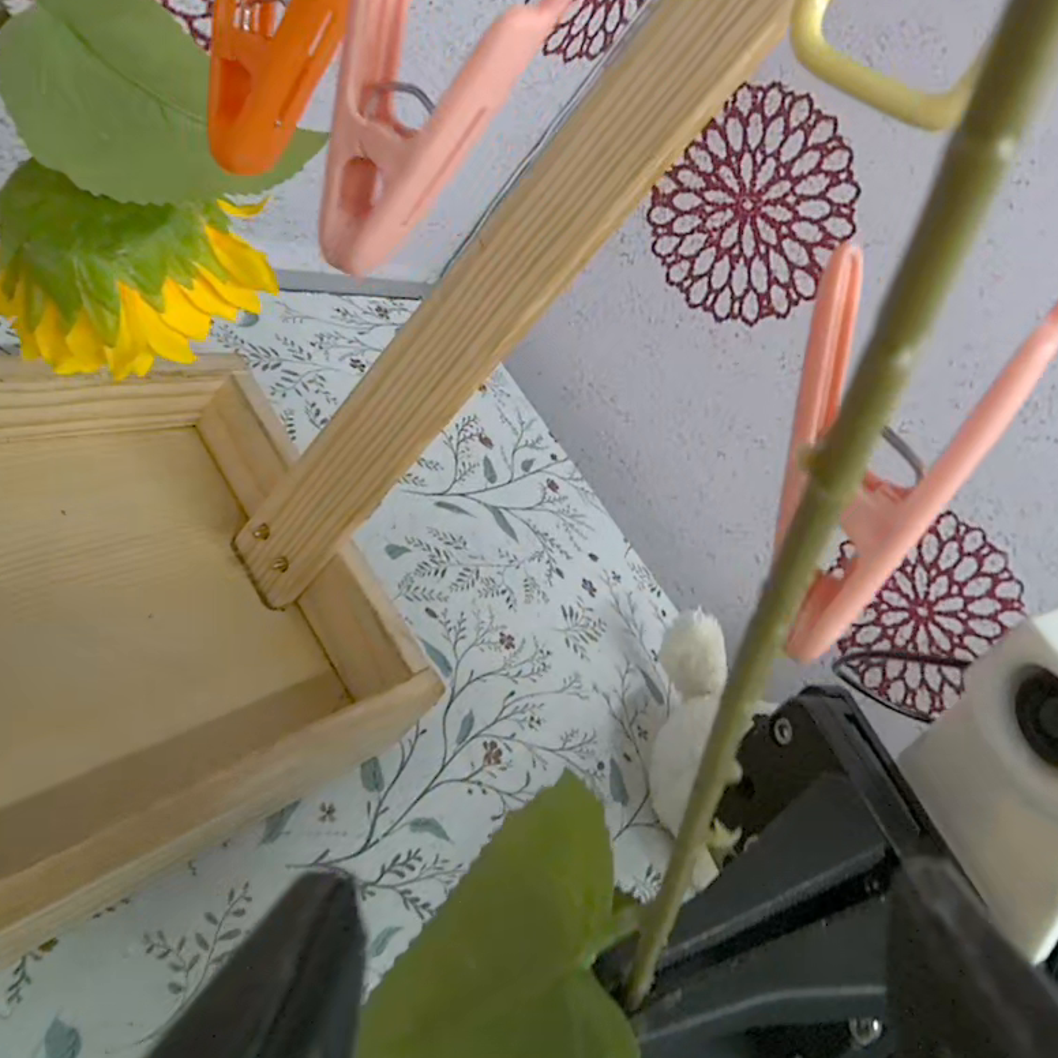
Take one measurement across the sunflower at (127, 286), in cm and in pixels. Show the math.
Real size ~ 5.0 cm
Edge pixels: (111, 375), (143, 205)
Size in pixels = sqrt((143 - 111)**2 + (375 - 205)**2) = 173 px
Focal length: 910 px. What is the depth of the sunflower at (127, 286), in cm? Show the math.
Depth = focal length * real size / size in pixels = 910 * 5.0 / 173 = 26.3 cm
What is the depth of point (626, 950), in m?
0.173
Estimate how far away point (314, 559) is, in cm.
50.6
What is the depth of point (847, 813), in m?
0.212
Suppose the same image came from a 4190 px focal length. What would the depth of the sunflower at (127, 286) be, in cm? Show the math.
Depth = focal length * real size / size in pixels = 4190 * 5.0 / 173 = 121.1 cm
